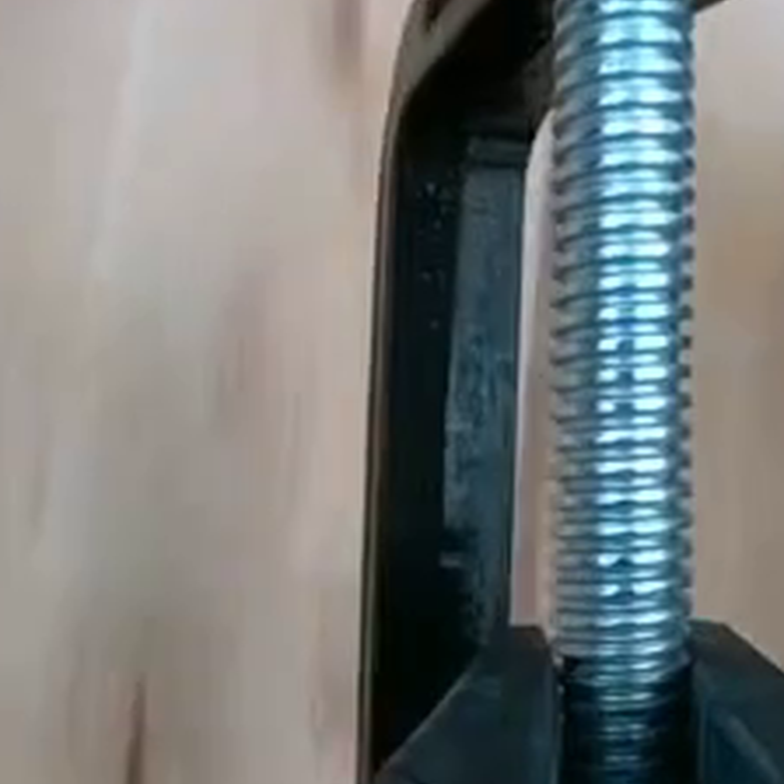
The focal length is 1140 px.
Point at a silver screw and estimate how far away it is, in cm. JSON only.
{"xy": [621, 194], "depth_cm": 9.2}
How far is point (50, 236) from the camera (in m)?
0.188
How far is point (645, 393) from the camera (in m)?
0.093
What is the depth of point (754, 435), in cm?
27.9
